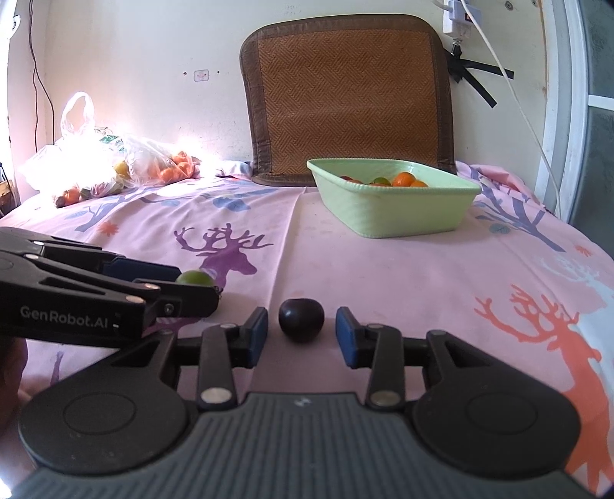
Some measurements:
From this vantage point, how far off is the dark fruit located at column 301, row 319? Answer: Approximately 138 millimeters.
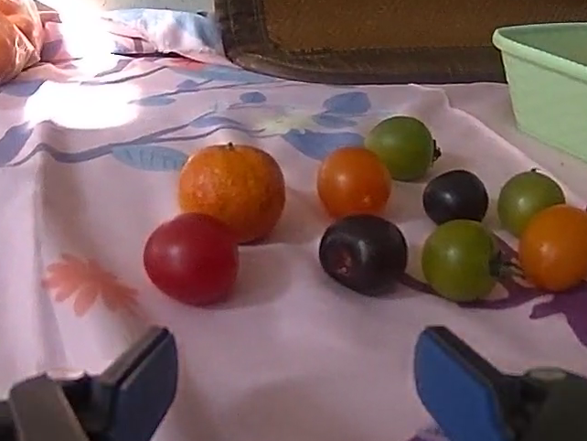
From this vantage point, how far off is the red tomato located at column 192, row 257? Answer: Approximately 207 millimeters.
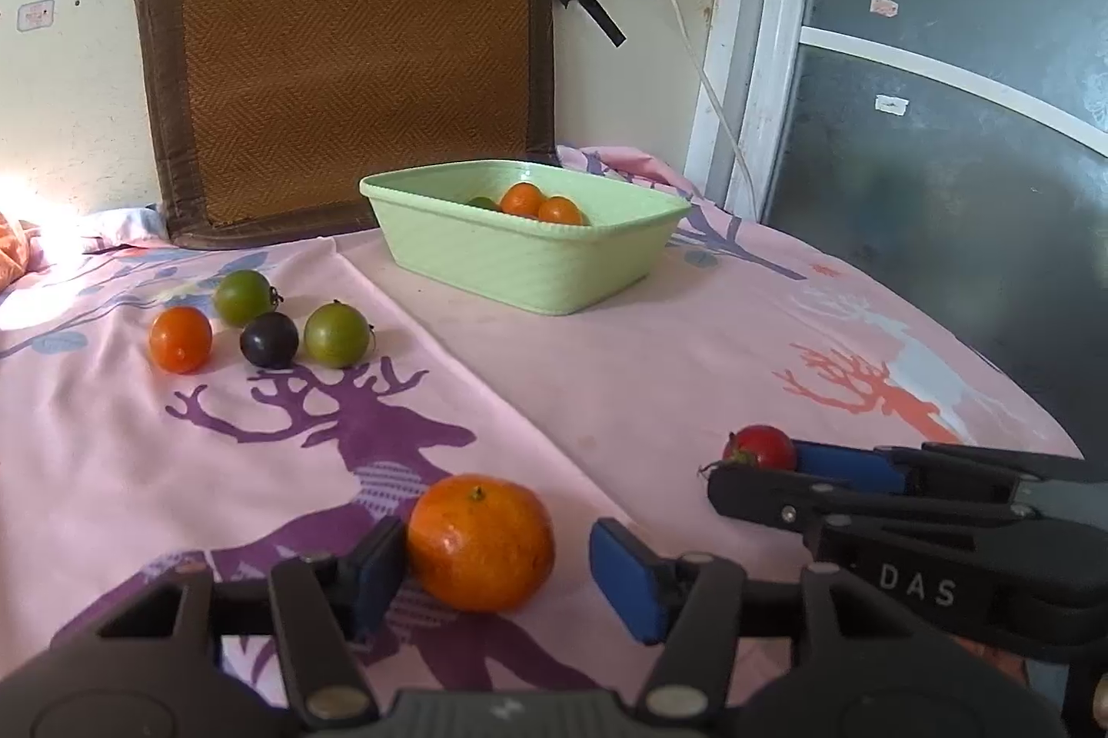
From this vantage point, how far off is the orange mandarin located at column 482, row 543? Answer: Approximately 133 millimeters.
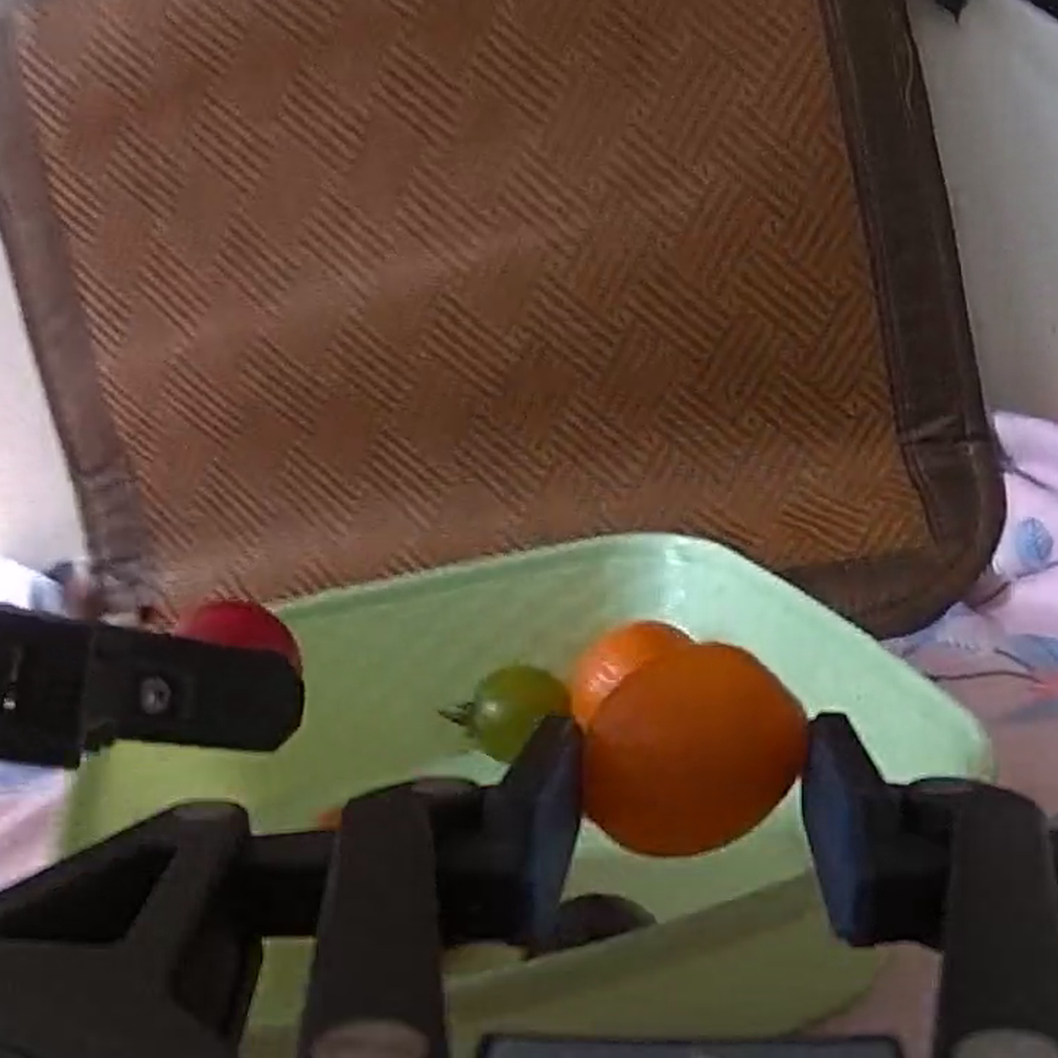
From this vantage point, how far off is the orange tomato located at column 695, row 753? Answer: Approximately 132 millimeters.
